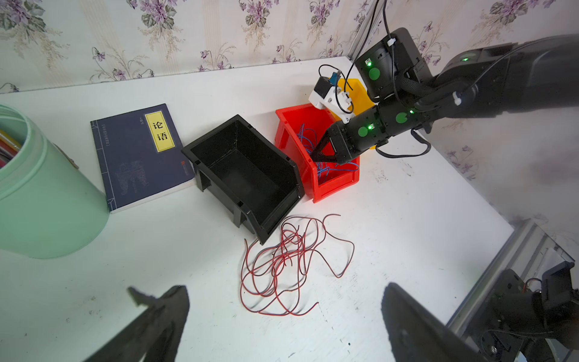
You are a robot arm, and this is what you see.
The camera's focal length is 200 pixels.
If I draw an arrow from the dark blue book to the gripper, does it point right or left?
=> right
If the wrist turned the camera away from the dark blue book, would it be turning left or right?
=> right
